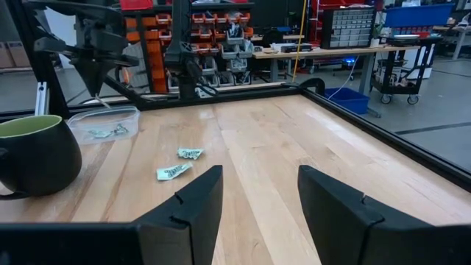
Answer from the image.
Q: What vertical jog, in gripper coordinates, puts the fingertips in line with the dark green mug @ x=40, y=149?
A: Down by 7.9 centimetres.
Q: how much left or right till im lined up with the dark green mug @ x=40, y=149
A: Left by 28.0 centimetres.
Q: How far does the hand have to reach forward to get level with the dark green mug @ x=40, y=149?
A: Roughly 19.8 centimetres.
